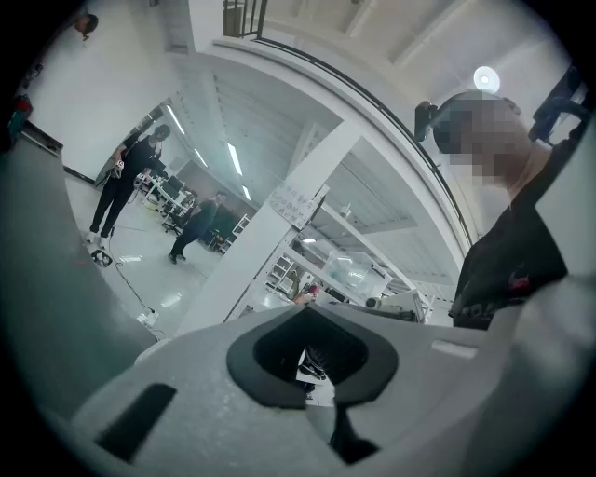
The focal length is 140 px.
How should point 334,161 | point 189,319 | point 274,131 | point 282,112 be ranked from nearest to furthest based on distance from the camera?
point 189,319 → point 334,161 → point 282,112 → point 274,131

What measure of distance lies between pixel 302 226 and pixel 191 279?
2.663m

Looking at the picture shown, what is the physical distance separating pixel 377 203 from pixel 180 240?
3643mm

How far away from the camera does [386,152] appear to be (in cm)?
115.6

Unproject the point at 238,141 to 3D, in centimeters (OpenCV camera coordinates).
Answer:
(-144.6, -227.0, 280.7)

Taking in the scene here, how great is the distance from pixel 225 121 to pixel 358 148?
2.996m

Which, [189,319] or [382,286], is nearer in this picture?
[189,319]

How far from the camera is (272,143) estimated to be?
234.0 cm

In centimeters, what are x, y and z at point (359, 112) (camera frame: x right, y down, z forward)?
(63.6, -132.6, 113.8)

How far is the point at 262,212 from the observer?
828 mm

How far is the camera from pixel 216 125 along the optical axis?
2.350m

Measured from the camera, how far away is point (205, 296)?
0.700 meters

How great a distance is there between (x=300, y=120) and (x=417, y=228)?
2144 mm

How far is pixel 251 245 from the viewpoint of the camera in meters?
0.795

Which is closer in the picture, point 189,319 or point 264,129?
point 189,319

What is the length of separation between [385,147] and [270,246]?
57.13 inches

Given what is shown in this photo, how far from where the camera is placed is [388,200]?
6.098ft

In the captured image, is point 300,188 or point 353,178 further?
point 353,178

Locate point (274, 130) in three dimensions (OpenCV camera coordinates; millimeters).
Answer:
(-435, -1794, 2034)

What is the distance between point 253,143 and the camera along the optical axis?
264.5 cm

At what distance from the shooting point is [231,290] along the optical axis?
74.2cm

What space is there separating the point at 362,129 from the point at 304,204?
1044mm

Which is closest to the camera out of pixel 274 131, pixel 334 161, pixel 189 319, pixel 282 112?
pixel 189 319
